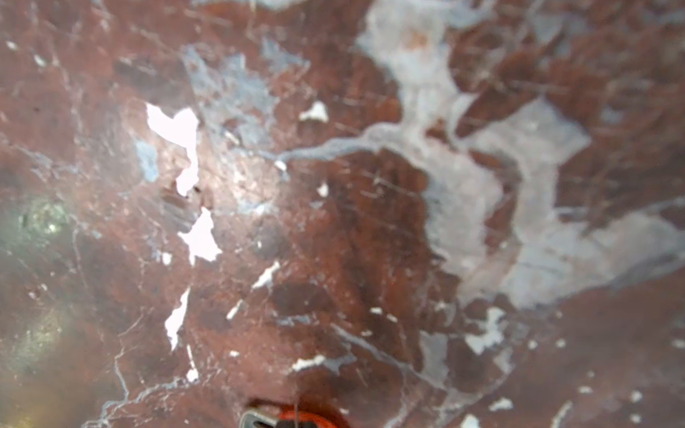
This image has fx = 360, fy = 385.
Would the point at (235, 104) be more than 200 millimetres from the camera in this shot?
nope
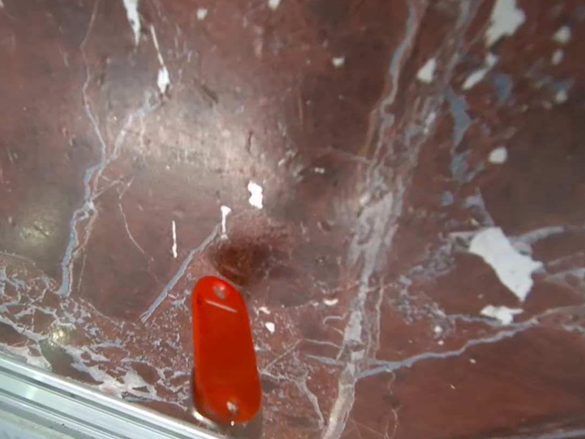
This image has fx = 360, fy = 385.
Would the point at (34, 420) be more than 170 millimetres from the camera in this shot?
yep
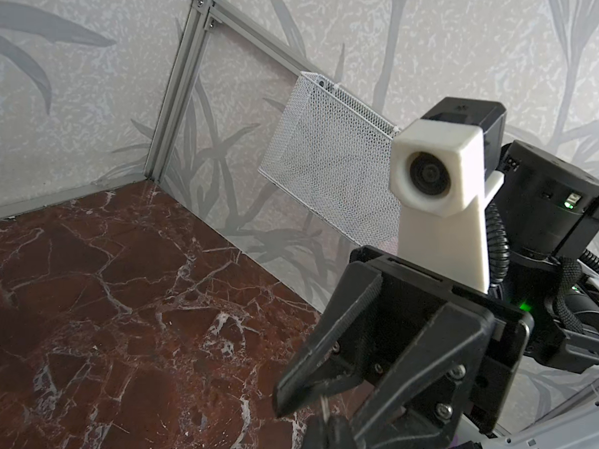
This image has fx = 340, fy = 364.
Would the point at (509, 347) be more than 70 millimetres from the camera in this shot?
yep
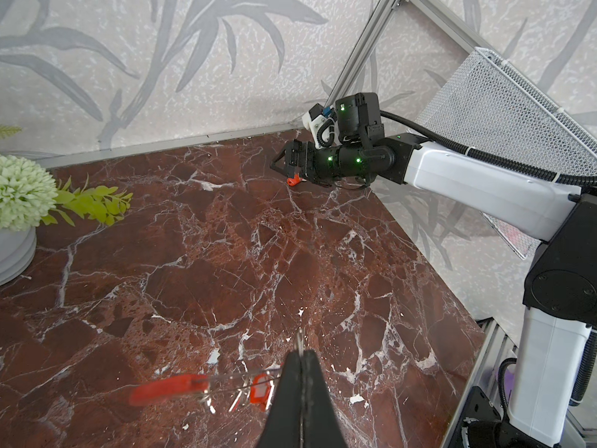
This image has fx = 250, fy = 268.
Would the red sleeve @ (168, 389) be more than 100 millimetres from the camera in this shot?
yep
